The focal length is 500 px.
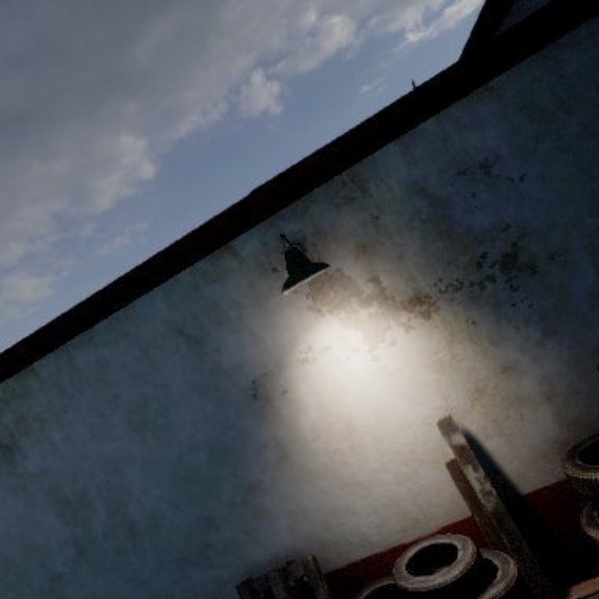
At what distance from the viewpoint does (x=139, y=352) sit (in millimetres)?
4828

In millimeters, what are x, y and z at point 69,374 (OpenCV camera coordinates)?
(-2403, 790, 4912)

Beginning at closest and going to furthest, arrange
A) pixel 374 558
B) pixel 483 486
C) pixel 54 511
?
pixel 483 486
pixel 374 558
pixel 54 511

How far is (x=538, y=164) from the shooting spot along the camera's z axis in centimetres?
444

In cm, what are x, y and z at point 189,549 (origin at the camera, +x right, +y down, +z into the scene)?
(-112, 253, 483)

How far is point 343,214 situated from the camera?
15.1ft

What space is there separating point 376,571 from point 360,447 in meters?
1.17

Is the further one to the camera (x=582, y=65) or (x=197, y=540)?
(x=197, y=540)

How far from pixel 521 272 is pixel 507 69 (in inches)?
63.7

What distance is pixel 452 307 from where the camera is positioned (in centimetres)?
453

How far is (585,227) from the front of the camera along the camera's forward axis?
442cm

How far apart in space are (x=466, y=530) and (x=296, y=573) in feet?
5.10

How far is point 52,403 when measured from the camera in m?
4.94

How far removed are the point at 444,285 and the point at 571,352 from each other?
1123 mm

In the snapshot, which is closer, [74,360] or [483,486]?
[483,486]

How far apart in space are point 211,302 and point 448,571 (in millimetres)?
2899

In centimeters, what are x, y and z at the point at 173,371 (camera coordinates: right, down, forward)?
(-126, 72, 480)

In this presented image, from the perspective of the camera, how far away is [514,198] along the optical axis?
4.46m

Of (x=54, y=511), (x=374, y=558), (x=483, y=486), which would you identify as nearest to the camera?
(x=483, y=486)

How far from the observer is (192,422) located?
15.7ft

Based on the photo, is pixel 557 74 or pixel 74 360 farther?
pixel 74 360

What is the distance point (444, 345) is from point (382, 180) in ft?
4.97

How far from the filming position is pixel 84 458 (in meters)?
4.92
